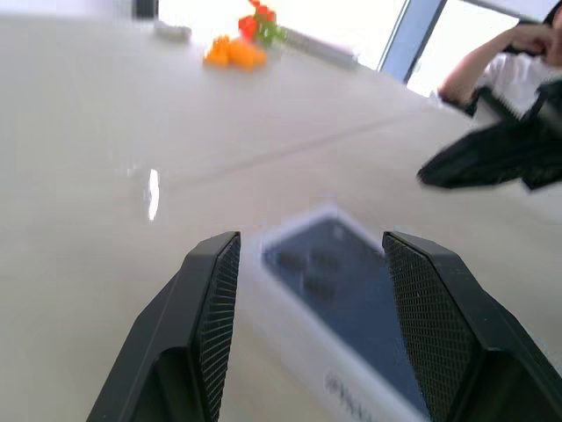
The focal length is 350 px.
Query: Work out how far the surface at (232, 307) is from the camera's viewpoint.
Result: The depth is 9 centimetres.
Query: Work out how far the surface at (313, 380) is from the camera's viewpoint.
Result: The depth is 16 centimetres.
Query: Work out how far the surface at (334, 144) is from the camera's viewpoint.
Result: The depth is 38 centimetres.
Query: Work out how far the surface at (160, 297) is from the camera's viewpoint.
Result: The depth is 7 centimetres.
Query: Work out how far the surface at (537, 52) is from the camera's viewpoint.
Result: The depth is 90 centimetres.
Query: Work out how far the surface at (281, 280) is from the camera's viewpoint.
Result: The depth is 19 centimetres.
